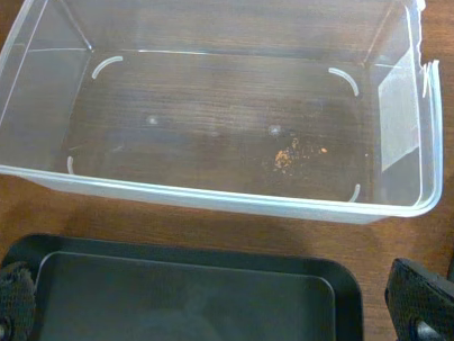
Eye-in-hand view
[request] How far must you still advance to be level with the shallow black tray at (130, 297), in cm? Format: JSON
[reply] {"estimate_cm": 14.6}
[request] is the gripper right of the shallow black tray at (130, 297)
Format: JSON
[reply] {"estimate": true}
